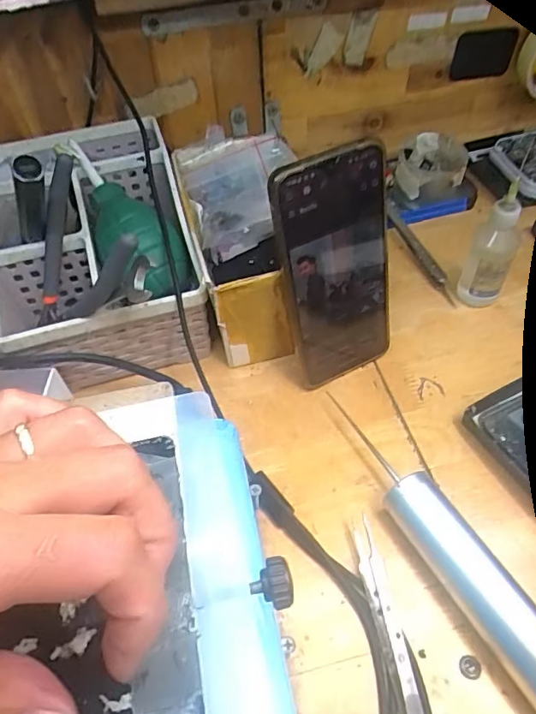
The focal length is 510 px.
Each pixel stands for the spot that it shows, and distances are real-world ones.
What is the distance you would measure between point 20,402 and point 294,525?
0.626 ft

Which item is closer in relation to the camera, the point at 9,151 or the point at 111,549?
the point at 111,549

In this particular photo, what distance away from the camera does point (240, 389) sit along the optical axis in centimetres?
40.2

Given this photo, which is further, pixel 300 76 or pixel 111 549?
pixel 300 76

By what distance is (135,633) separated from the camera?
0.148 m

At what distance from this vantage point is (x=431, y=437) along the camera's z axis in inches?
14.22

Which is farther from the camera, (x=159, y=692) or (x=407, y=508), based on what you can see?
(x=407, y=508)

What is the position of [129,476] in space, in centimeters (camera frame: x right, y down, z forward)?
(-4.5, 3.9, 16.6)

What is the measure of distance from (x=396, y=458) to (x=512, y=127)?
388 mm

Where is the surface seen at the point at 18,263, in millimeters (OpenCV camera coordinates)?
(-186, -70, 383)

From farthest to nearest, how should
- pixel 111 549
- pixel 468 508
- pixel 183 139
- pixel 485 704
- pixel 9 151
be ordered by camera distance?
pixel 183 139, pixel 9 151, pixel 468 508, pixel 485 704, pixel 111 549

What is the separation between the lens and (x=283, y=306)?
0.362m

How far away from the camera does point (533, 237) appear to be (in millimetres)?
472

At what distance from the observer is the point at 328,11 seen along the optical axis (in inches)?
15.54

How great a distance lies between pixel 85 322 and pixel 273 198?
153 mm

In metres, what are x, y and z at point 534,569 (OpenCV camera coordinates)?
(0.157, 0.125, 0.302)

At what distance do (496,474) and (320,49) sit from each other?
0.371 m

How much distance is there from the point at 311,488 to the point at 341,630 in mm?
87

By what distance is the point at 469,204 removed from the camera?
49.7cm

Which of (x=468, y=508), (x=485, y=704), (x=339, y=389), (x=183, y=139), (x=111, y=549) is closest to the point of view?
(x=111, y=549)

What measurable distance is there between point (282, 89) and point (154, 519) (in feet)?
1.358

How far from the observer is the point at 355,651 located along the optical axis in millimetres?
285

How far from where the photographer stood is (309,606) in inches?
11.80
